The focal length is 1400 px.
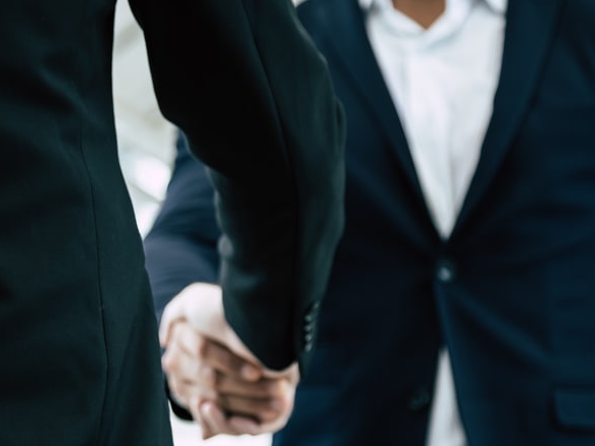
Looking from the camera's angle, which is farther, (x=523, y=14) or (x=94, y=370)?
(x=523, y=14)

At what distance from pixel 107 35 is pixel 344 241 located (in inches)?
42.7

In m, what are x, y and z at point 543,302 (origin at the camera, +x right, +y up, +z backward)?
(0.37, -0.12, -2.14)

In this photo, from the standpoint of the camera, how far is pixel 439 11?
2.45 meters

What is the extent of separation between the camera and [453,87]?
233 centimetres

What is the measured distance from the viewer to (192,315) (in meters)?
1.98

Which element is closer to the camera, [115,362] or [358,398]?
[115,362]

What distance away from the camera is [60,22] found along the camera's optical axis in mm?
1090

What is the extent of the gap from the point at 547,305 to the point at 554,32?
47cm

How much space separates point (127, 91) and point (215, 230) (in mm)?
9167

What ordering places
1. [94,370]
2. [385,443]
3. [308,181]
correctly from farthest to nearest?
[385,443]
[308,181]
[94,370]

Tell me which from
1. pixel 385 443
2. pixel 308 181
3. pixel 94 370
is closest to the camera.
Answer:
pixel 94 370

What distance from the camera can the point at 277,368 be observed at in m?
1.67

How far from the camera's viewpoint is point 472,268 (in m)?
2.17

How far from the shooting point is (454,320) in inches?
84.2

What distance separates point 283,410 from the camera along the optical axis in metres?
1.94

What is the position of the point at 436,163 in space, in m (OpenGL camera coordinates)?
(0.22, 0.10, -2.28)

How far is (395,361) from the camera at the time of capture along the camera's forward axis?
215 cm

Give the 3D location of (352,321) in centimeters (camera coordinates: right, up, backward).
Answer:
(8, -15, -218)

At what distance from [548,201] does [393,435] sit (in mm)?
427

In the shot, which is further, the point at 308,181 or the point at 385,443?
the point at 385,443

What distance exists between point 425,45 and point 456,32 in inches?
2.6

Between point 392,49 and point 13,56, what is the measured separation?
4.71 ft
